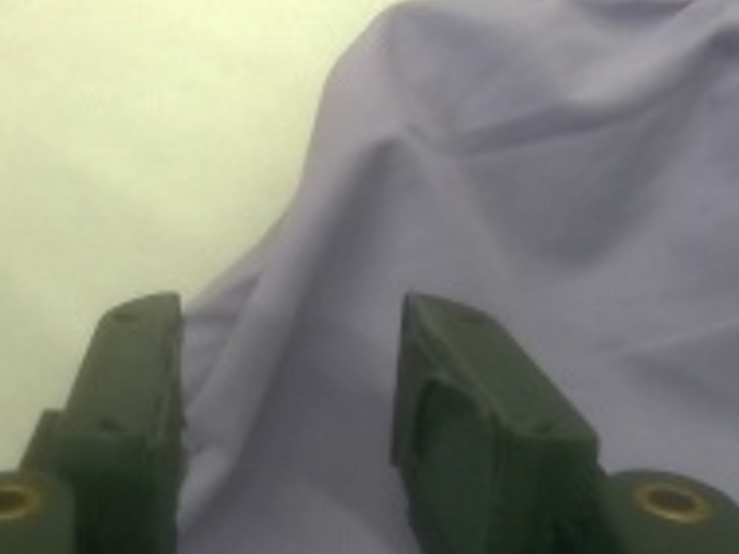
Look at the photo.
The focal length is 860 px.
Along the viewing direction, how far away is the garment at (721, 210) (inches)? Reply in plain English.
Answer:
The estimated depth of the garment at (721, 210) from the camera is 5.3 inches.
Estimate how far from the lens the point at (178, 33) is. Measure in inches. Reply in plain English.
Answer:
From the viewpoint of this photo, the point at (178, 33) is 8.6 inches away.
distance camera the point at (469, 351)
Measure in inches. Reply in plain English.
Answer:
Seen from the camera, the point at (469, 351) lies at a depth of 3.5 inches.
distance camera the point at (493, 280)
Measure in inches. Reply in plain English.
Answer:
The point at (493, 280) is at a depth of 5.6 inches.
What is the depth value of the point at (615, 68) (inches)? Reply in plain English.
Answer:
The point at (615, 68) sits 5.8 inches from the camera.
Estimate the distance from the camera to the point at (481, 108). Measure in inches. Reply in plain English.
Answer:
The point at (481, 108) lies at roughly 6.1 inches from the camera.
